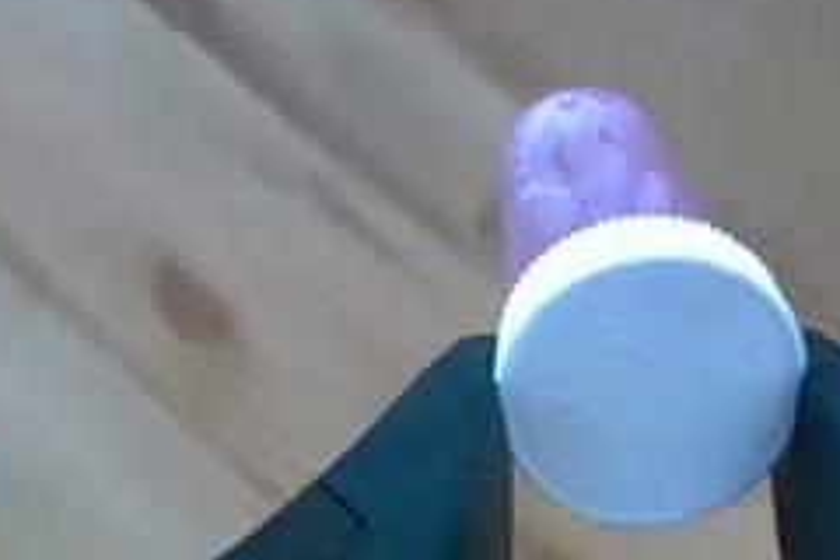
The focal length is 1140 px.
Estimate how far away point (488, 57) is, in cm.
31.4
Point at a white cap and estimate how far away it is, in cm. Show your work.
Location: (649, 330)
Edge pixels: (495, 371), (803, 371)
Size in the image = 803 - 495 = 308 px
Actual size: about 2.6 cm
Distance from the camera = focal length * actual size / size in the image = 1140 * 2.6 / 308 = 9.6 cm
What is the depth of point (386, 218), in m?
0.323
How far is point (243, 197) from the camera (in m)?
0.336
